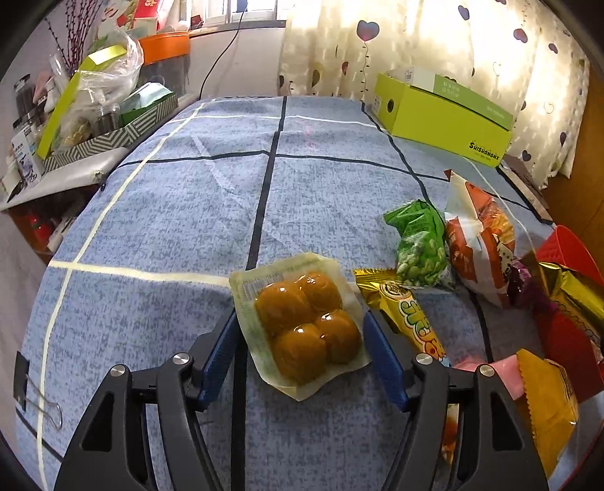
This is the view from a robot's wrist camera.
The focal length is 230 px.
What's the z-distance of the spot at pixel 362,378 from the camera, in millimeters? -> 105 mm
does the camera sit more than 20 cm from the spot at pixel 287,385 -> no
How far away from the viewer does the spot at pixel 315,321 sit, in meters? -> 0.105 m
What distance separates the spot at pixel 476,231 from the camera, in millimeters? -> 123 mm
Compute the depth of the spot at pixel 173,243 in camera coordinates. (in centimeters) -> 14.9 cm
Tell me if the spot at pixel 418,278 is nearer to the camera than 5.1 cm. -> no
